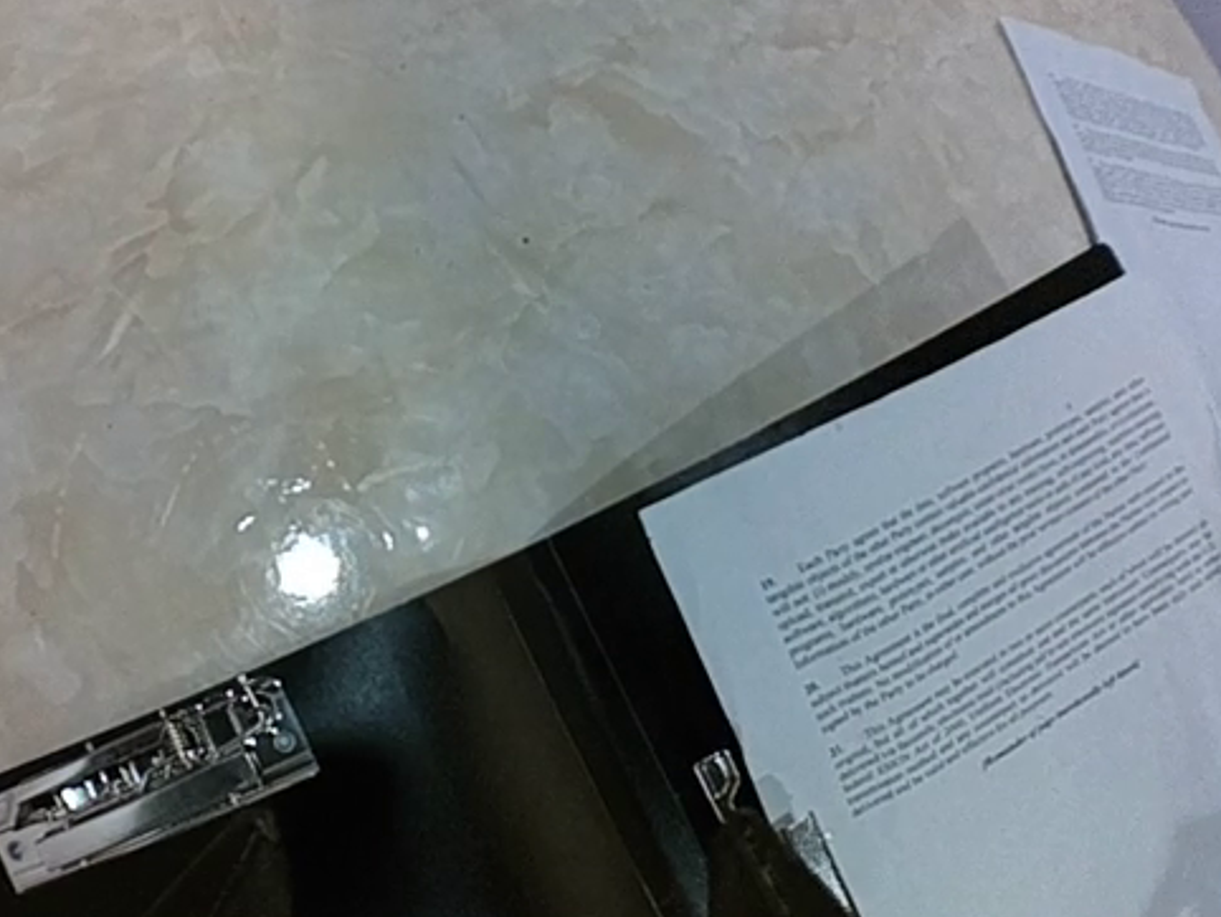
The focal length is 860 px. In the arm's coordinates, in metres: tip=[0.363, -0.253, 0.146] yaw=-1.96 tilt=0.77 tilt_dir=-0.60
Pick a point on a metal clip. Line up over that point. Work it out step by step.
Metal clip: pixel (219, 753)
Going straight down, the gripper lands at: (395, 762)
Offset right in the image ≈ -0.048 m
Offset up in the image ≈ 0.000 m
Image right, in the arm's axes = (cos(yaw), sin(yaw)) = (cos(-1.96), sin(-1.96)) = (-0.379, -0.925)
Image up, in the arm's axes = (-sin(yaw), cos(yaw)) = (0.925, -0.379)
Move = offset right × image right + offset up × image up = -0.048 × (-0.379, -0.925) + 0.000 × (0.925, -0.379) = (0.018, 0.044) m
Goal = tip + move = (0.363, -0.253) + (0.018, 0.044) = (0.381, -0.209) m
Distance to move = √(0.018² + 0.044²) = 0.048 m
Lined up before the move (within 0.02 m)? 0.048 ≥ 0.02, so no
